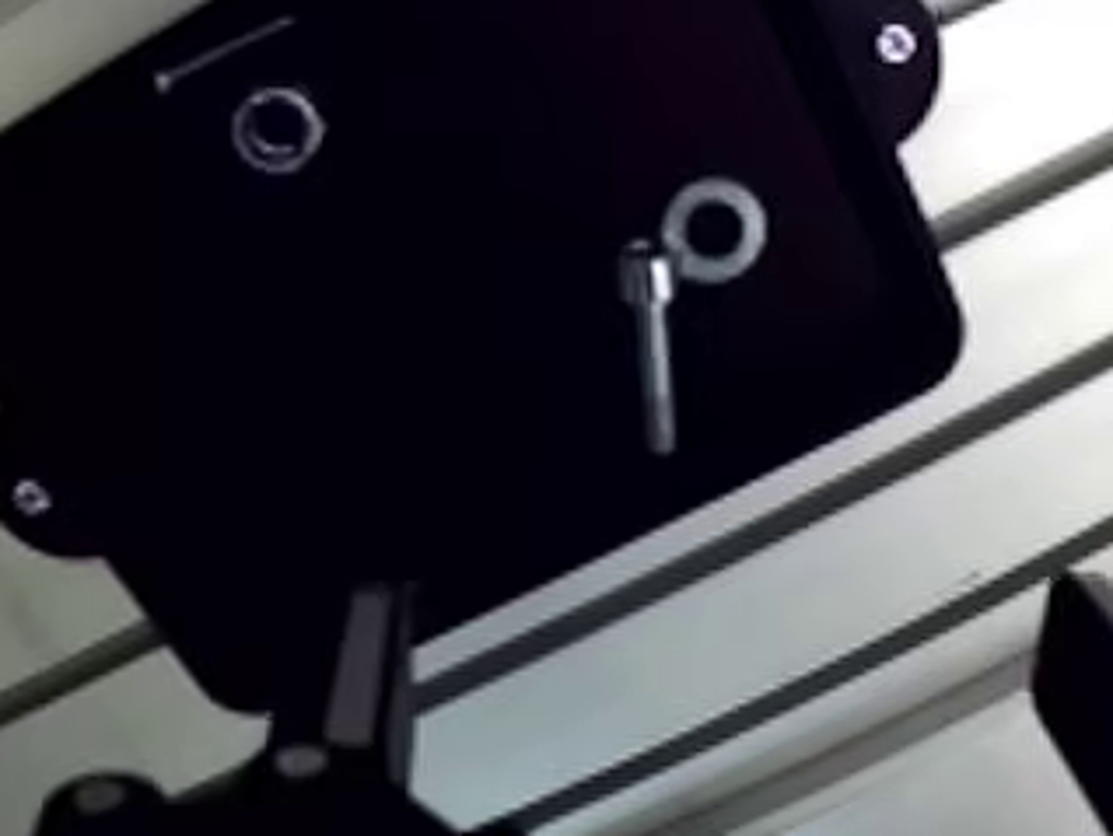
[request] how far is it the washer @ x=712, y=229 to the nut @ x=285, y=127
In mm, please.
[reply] 95 mm.
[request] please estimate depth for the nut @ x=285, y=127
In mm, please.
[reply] 273 mm.
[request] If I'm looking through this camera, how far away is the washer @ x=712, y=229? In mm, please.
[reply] 290 mm.
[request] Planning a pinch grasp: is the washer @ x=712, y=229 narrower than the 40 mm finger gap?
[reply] Yes.
